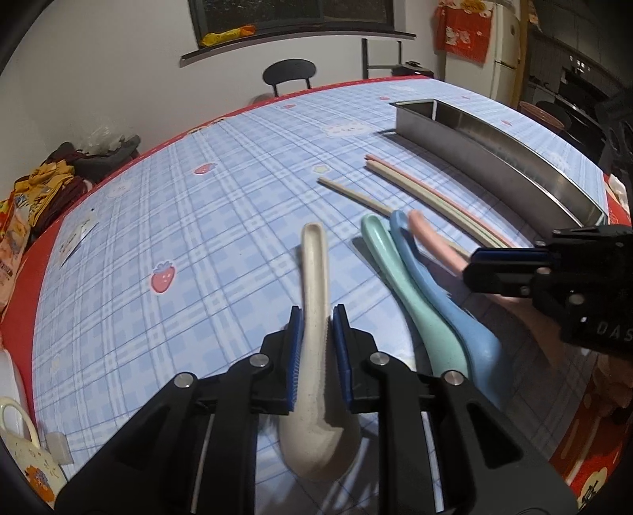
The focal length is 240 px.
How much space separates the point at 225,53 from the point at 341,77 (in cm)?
71.7

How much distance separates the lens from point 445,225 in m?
0.17

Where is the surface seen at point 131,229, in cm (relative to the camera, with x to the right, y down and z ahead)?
(-20.2, -2.7, 21.0)

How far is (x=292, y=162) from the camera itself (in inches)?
9.68

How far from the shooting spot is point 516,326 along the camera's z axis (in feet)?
0.36

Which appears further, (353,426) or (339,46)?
(339,46)

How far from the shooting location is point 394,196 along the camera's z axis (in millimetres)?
196

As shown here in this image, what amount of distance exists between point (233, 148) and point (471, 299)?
0.31m

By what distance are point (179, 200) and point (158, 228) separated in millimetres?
42

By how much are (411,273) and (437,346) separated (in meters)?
0.05

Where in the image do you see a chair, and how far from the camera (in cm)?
[291, 75], 88.1 cm

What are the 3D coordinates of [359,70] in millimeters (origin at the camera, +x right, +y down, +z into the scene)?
(272, -1162, 1209)

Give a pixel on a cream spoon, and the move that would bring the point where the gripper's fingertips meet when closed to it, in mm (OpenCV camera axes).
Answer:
(315, 258), offset (-1, -32, 18)

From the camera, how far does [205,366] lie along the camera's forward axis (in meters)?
0.12

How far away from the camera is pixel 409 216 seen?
0.15 meters

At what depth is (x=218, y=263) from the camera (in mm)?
167

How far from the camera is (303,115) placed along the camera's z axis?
0.35 m

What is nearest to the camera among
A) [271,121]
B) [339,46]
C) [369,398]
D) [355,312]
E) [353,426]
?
[369,398]

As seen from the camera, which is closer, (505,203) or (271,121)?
(505,203)

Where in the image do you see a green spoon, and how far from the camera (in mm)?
[380, 246], 151 mm

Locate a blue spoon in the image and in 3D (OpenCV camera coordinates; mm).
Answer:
(412, 254), at (60, 0, 144)
